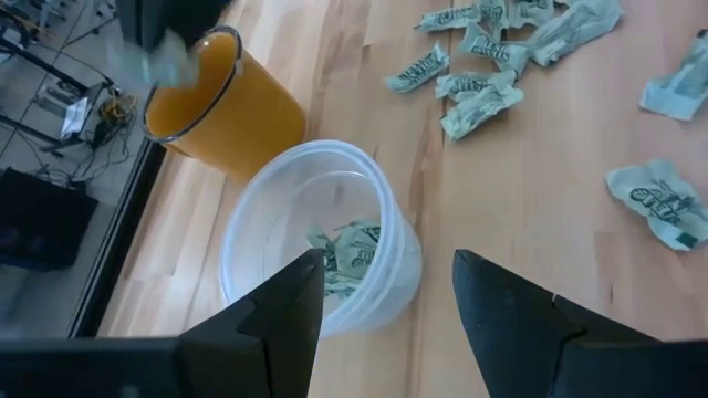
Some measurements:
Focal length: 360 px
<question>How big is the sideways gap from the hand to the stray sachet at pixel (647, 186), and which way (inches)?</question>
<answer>6 inches to the right</answer>
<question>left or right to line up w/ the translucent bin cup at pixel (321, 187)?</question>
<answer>Left</answer>
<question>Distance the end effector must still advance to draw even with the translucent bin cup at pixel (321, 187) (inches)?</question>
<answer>Roughly 4 inches</answer>
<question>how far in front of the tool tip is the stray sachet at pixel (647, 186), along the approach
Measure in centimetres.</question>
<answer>Roughly 8 centimetres</answer>
